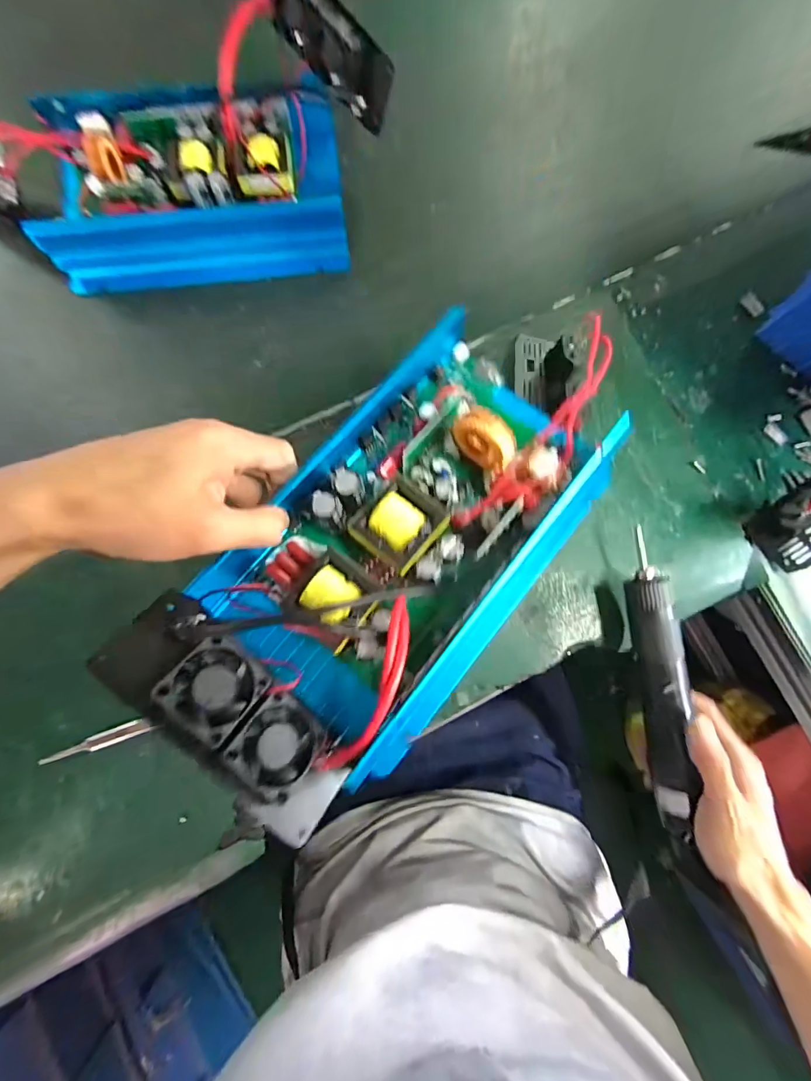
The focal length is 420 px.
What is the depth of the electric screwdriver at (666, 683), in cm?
32.8
